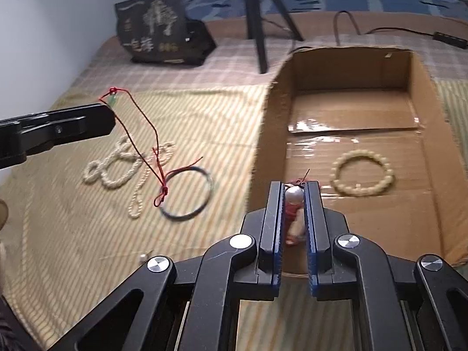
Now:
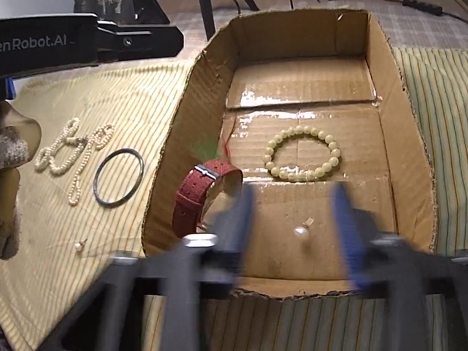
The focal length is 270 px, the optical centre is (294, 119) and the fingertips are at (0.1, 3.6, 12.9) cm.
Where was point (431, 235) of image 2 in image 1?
out of view
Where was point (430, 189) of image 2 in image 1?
out of view
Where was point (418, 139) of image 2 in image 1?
[459, 161]
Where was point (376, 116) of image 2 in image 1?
[420, 142]
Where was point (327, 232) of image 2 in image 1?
[387, 237]
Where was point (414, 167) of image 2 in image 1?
[455, 183]
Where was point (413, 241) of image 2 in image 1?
[455, 239]
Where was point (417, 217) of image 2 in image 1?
[458, 221]
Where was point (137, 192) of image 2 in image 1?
[208, 207]
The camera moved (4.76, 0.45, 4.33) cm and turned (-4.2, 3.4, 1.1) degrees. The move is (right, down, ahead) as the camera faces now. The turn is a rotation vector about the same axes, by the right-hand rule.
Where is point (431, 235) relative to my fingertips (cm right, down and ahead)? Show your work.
Same point in image 1: out of view, so can't triangulate
Estimated depth ≈ 12.1 cm
Right of the camera ≈ 7.4 cm
Down from the camera ≈ 6.2 cm
Offset = (right, down, depth) - fingertips = (7.4, 6.2, 12.1) - (0.1, 3.6, 12.9) = (7.3, 2.6, -0.8) cm
Between the fingers? no
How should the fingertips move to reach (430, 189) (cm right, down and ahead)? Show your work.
Same point in image 1: out of view, so can't triangulate
Estimated depth ≈ 14.0 cm
Right of the camera ≈ 8.0 cm
Down from the camera ≈ 4.1 cm
Offset = (right, down, depth) - fingertips = (8.0, 4.1, 14.0) - (0.1, 3.6, 12.9) = (7.9, 0.5, 1.1) cm
Between the fingers? no
